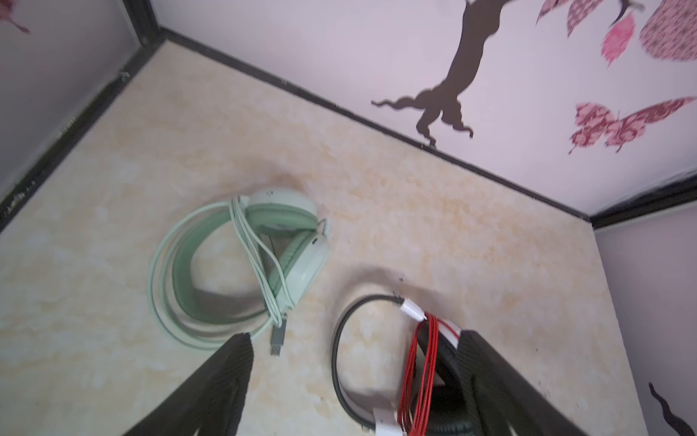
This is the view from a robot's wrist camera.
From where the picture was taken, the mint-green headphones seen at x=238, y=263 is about 14.9 inches away.
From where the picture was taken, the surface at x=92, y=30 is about 15.6 inches away.
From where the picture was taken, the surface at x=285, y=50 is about 19.1 inches away.
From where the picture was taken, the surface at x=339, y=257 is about 17.0 inches away.
